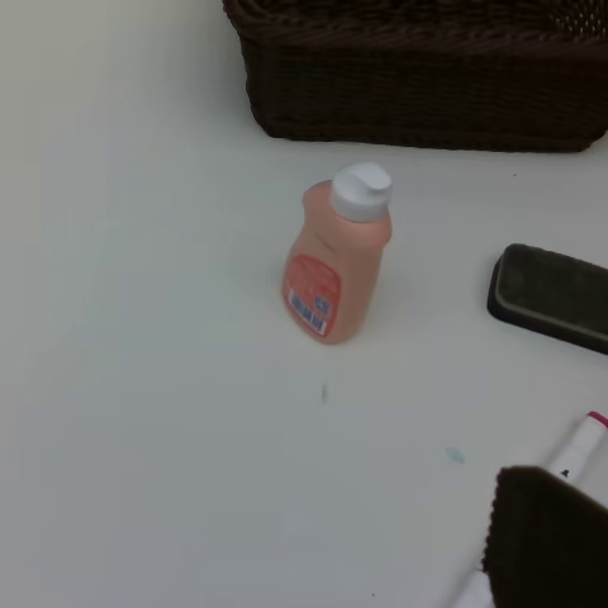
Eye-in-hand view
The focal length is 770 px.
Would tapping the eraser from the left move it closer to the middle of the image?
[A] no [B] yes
A
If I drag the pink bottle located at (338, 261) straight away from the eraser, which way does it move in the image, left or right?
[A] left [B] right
A
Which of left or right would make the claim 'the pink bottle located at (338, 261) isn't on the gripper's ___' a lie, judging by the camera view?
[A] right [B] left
A
